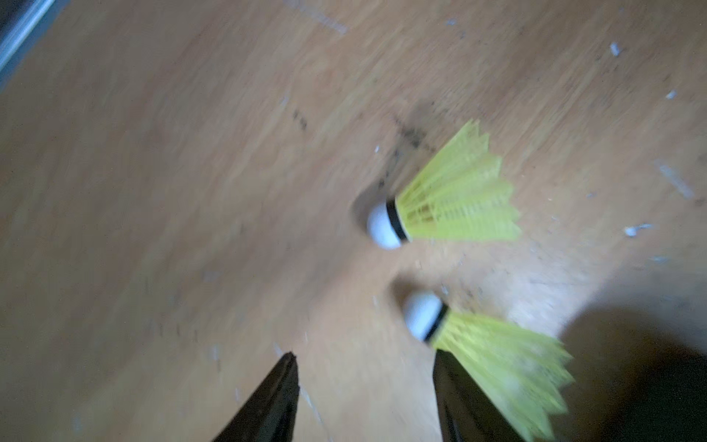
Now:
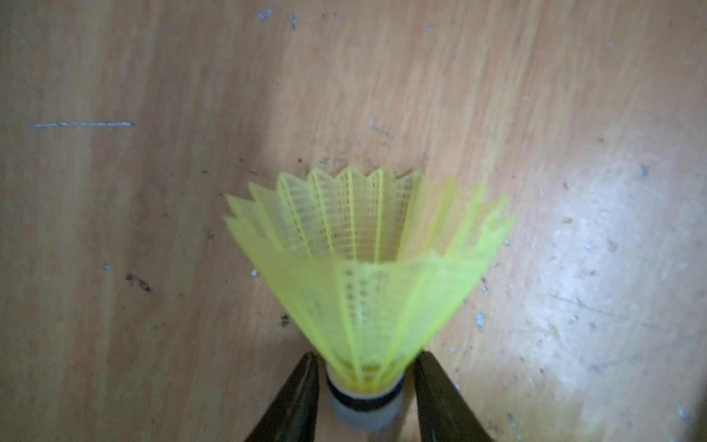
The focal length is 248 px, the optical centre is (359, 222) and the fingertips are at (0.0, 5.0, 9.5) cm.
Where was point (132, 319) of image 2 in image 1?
[283, 138]
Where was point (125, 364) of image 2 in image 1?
[263, 164]
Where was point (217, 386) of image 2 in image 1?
[318, 204]
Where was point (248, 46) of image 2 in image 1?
[433, 32]
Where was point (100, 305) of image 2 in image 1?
[266, 120]
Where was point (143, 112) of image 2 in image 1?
[356, 30]
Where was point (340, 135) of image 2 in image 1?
[459, 102]
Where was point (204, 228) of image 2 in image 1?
[359, 110]
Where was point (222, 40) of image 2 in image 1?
[421, 21]
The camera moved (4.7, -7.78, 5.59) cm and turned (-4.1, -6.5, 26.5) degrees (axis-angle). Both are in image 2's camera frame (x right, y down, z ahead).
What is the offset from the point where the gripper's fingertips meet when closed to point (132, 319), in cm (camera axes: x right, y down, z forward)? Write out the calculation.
In image 1: (283, 138)
Lens distortion: small, but non-square pixels can throw off triangulation
Depth: about 10.5 cm
Right of the camera: about -9.7 cm
Down from the camera: about 3.8 cm
From the fingertips = (right, down, depth) - fingertips = (-9.7, 3.8, 10.5) - (0.0, 5.0, 9.5) = (-9.7, -1.2, 1.0) cm
Between the fingers? no
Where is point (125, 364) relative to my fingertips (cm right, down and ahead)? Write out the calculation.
In image 1: (263, 164)
Lens distortion: small
With the camera's turn undone = (263, 164) rotated by (4.1, 6.5, -26.5) degrees = (273, 190)
Shift in y = 190 - 364 = -174 px
Pixels from centre = 190 - 222 = -32 px
Depth = (focal length * move down - pixels from centre * move ahead) / shift = (248 * (-7.78) - (-32) * 5.59) / (-174) = (-1929.44 - (-178.88)) / (-174) = -1750.56 / (-174) = 10.1 cm
Right of the camera: about -9.6 cm
Down from the camera: about 5.4 cm
From the fingertips = (right, down, depth) - fingertips = (-9.6, 5.4, 10.1) - (0.0, 5.0, 9.5) = (-9.6, 0.4, 0.6) cm
Between the fingers? no
